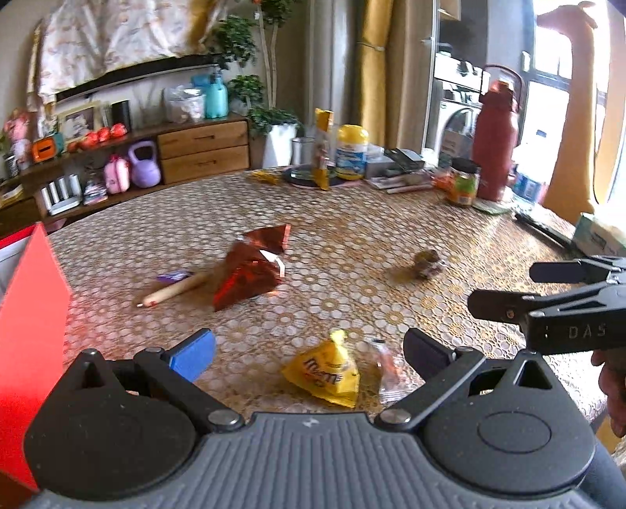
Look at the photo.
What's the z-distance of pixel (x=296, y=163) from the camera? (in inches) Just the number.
22.2
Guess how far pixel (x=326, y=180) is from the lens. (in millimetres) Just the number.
544
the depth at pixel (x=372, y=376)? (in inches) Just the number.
8.7
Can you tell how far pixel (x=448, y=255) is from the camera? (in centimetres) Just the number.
36.9
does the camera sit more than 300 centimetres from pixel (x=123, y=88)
no
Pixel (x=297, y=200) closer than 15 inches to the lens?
no
